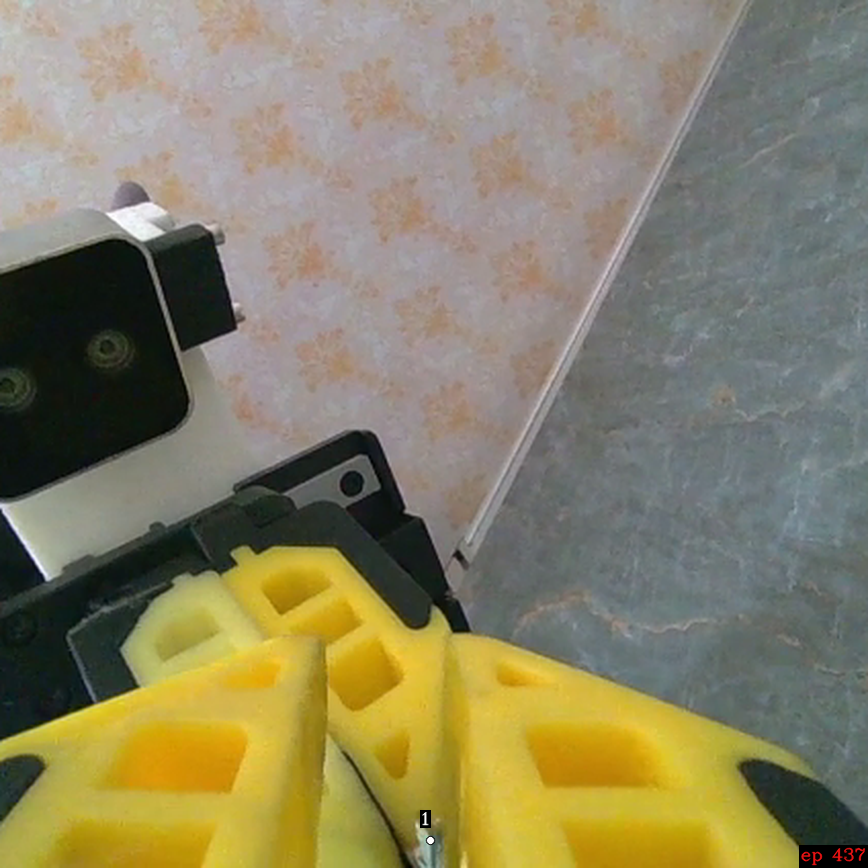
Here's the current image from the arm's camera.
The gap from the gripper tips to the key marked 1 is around 0.02m.
